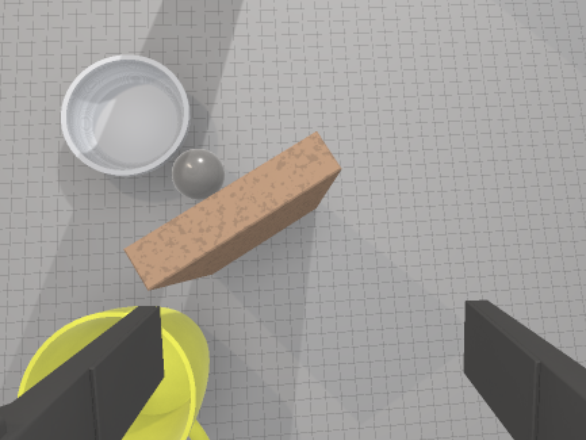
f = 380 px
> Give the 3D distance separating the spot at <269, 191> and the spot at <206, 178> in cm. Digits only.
12
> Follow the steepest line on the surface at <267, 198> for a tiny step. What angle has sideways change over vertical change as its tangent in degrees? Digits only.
90
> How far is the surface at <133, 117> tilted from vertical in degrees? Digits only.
90
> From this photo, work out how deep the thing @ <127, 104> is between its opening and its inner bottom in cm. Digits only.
2
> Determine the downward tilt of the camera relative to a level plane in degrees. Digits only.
85
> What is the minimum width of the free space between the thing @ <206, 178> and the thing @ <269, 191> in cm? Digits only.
3
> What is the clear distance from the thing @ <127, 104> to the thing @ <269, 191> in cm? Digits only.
7
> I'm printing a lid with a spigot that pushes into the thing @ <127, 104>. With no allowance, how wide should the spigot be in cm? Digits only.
9
